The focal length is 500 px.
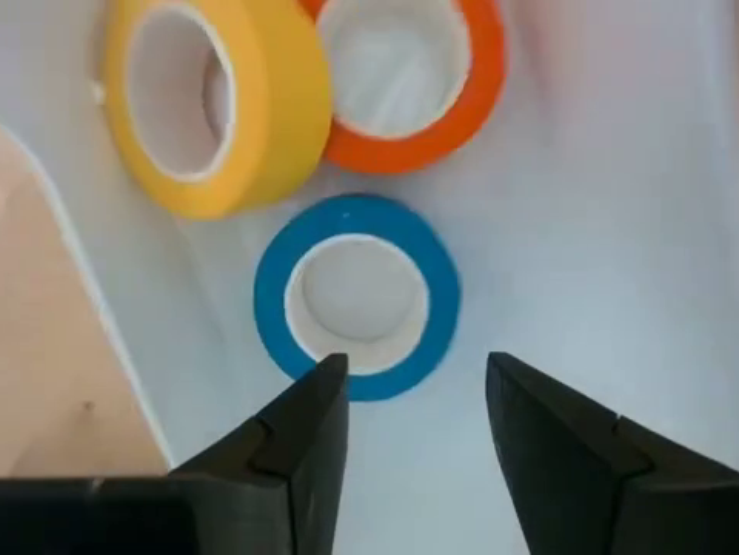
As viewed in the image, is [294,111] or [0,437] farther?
[0,437]

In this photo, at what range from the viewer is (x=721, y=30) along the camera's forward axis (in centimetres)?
15.2

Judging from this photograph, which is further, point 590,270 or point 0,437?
point 0,437

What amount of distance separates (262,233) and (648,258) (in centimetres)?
13.0

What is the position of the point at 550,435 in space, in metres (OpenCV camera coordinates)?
(0.027, 0.024, 0.075)

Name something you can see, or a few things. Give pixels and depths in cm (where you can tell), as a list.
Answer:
- orange roll (402, 77): 13.5 cm
- yellow roll (214, 100)
- blue tape roll (357, 296): 16.3 cm

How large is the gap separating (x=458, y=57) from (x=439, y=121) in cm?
1.6

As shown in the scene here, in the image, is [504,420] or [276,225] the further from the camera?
[276,225]

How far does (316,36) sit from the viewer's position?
120 millimetres

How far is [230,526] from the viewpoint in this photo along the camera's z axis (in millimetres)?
42

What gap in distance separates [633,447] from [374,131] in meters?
0.101

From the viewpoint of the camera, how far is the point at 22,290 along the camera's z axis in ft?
0.582

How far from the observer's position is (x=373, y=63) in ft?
0.441

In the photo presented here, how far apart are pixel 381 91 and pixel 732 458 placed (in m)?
0.186

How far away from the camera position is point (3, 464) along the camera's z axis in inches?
7.71

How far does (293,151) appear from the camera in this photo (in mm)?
122

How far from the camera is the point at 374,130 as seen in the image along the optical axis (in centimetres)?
13.8

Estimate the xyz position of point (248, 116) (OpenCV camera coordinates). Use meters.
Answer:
(-0.027, -0.036, 0.113)
